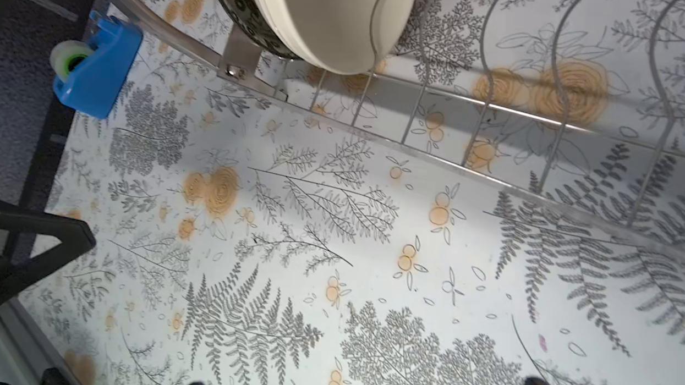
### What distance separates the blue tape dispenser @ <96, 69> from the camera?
45.1 centimeters.

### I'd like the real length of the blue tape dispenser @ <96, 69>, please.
11.5 centimeters.

